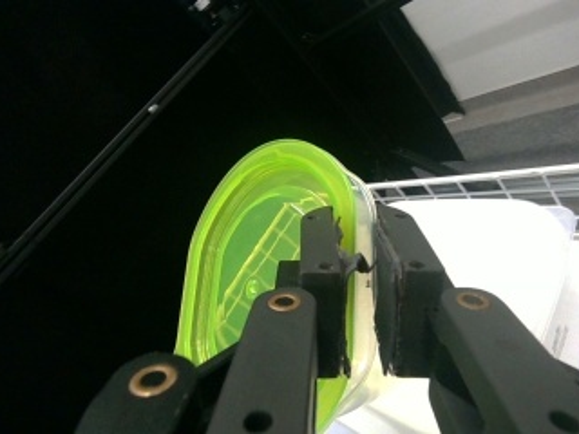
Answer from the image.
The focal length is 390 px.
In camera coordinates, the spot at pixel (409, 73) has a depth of one hundred twenty centimetres.
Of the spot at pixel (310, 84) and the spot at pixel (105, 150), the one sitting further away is the spot at pixel (310, 84).
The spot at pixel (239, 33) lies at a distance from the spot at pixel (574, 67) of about one hundred twenty-eight centimetres.
